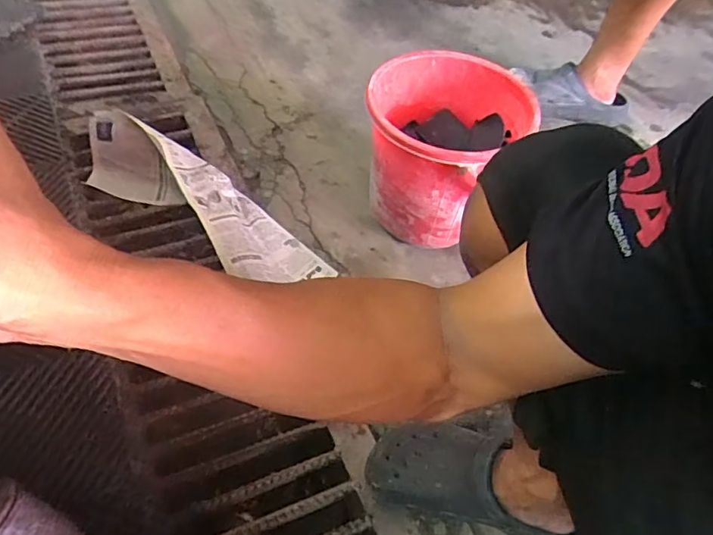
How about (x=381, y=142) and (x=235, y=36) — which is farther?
(x=235, y=36)

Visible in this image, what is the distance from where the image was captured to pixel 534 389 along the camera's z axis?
331 millimetres

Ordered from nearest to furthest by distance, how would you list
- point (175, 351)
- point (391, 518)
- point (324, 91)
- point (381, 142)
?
point (175, 351) < point (391, 518) < point (381, 142) < point (324, 91)

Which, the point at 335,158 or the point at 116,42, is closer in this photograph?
the point at 335,158

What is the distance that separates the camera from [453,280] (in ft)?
2.823

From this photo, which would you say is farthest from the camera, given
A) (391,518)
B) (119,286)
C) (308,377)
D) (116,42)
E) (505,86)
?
(116,42)

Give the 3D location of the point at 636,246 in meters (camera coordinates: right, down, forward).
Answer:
(0.139, -0.010, 0.269)

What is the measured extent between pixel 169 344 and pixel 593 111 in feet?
3.852

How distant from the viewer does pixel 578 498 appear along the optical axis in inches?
18.02

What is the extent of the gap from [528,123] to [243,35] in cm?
78.7

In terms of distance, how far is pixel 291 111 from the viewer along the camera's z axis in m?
1.098

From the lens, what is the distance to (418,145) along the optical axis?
27.25 inches

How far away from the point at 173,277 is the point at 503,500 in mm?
498

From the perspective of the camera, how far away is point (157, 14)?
4.352 feet

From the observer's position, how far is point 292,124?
42.47 inches

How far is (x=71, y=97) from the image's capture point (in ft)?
3.566

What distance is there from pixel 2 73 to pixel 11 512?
995 mm

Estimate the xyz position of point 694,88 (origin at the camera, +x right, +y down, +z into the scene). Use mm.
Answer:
(829, -440, 1322)

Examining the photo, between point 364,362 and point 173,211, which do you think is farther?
point 173,211

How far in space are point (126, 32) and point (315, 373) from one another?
1280 millimetres

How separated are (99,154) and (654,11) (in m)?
1.061

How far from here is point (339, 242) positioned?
0.893m

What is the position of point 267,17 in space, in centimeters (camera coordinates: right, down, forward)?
(-21.4, -60.6, 130.2)
